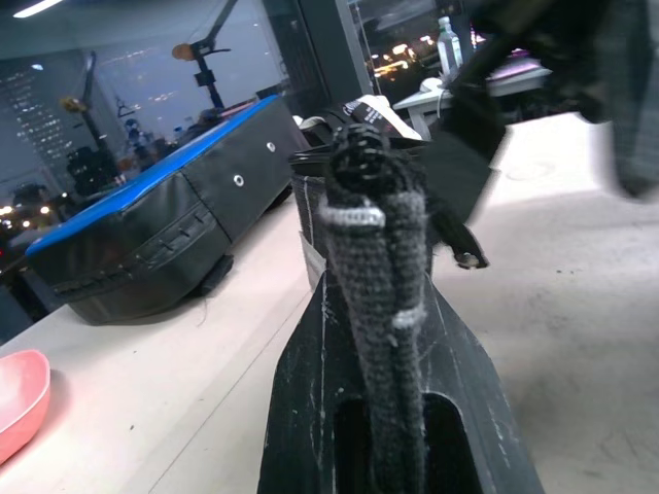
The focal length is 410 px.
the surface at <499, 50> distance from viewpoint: 133 mm
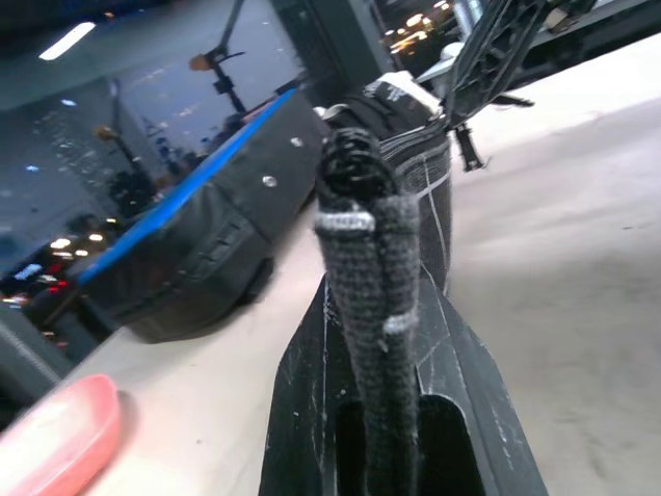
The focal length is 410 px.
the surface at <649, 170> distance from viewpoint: 276 mm
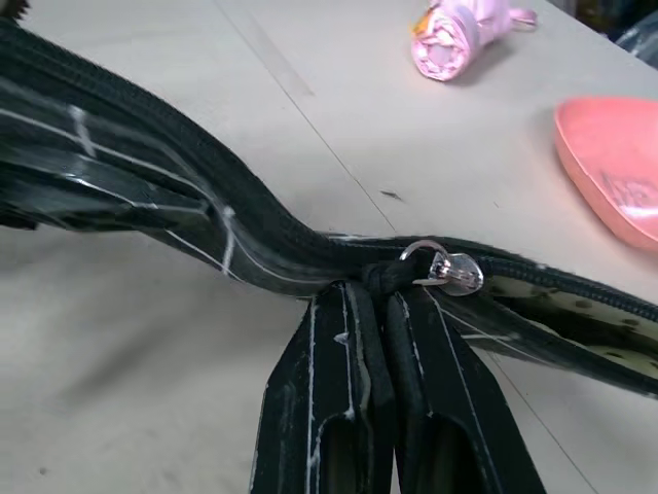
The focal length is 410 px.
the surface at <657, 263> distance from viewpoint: 261 mm
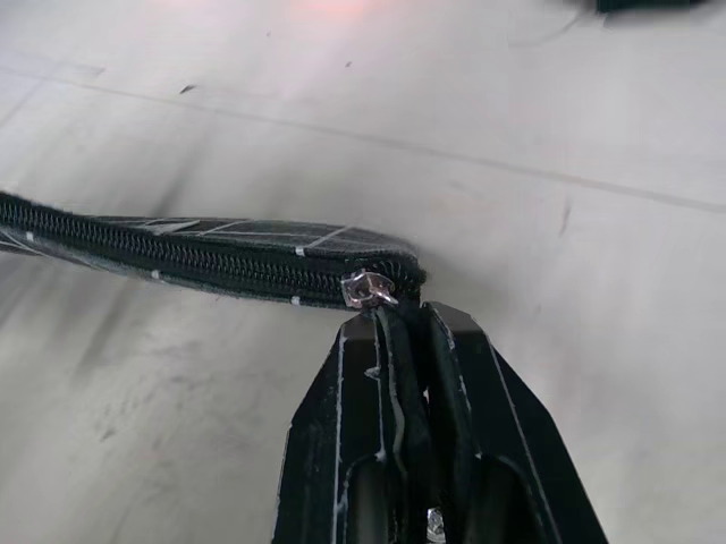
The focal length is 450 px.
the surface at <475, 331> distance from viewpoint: 76 mm
